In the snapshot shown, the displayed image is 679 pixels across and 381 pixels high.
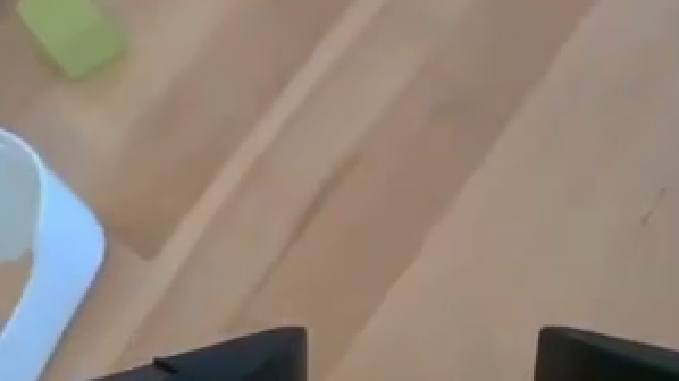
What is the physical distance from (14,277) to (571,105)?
0.253 metres

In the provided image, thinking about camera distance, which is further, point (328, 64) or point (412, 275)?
point (328, 64)

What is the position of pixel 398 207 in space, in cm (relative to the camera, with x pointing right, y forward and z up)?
(2.6, 32.8, -0.8)

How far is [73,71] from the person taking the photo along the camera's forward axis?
348 millimetres

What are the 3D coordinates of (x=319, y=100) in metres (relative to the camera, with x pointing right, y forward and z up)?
(-0.009, 0.344, 0.041)

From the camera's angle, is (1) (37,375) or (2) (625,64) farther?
(2) (625,64)

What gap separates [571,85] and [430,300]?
120mm

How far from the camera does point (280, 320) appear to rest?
1.037ft

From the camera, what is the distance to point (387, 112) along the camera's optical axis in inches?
13.43

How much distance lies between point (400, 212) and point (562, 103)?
9.0 cm

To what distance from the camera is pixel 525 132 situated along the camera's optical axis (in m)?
0.335

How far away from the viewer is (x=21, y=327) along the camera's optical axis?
0.903ft

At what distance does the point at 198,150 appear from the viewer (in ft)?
1.116

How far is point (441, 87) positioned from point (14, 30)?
206mm

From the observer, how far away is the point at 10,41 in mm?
361

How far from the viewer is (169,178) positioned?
33.7 centimetres

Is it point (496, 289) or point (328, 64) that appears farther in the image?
point (328, 64)

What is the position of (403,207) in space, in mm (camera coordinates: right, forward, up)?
(28, 328, -8)

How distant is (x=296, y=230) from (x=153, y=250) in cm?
6.4

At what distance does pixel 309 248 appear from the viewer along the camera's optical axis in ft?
1.065

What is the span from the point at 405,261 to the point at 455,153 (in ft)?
0.181
